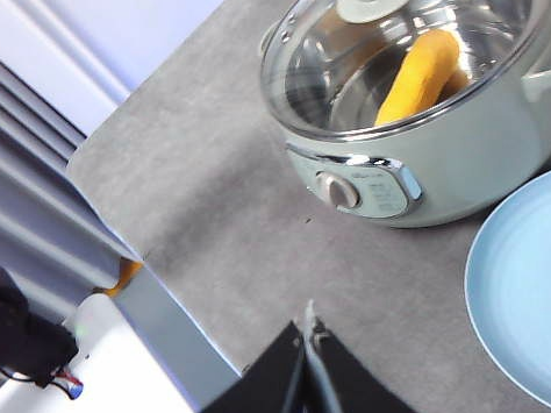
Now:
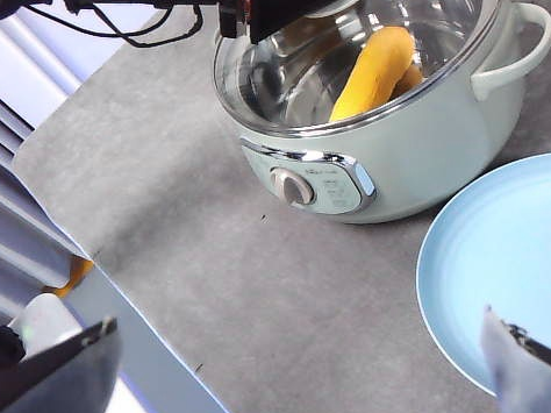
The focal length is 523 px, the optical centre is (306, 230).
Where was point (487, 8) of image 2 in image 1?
[537, 9]
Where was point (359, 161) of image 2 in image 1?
[406, 164]
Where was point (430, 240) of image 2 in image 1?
[479, 245]
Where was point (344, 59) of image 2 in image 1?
[389, 63]
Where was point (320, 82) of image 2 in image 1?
[365, 86]
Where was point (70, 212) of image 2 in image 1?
[121, 215]
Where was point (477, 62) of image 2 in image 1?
[527, 63]
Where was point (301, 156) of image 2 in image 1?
[347, 160]
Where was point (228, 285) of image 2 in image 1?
[273, 288]
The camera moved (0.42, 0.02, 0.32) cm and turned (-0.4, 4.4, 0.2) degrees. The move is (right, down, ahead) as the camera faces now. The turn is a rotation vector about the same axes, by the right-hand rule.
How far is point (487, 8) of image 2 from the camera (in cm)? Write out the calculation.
Match in image 1: (537, 9)
Lens distortion: small
Without the rotation = (537, 9) rotated by (0.4, -4.4, -0.2) degrees = (490, 11)
Parallax in x = 490 - 487 = 3 px, too small to triangulate
Estimated depth ~ 35.6 cm
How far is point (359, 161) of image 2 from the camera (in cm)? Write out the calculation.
Match in image 1: (406, 164)
Lens distortion: small
Without the rotation = (406, 164) rotated by (0.4, -4.4, -0.2) degrees = (365, 161)
Parallax in x = 365 - 359 = 6 px, too small to triangulate
Estimated depth ~ 37.5 cm
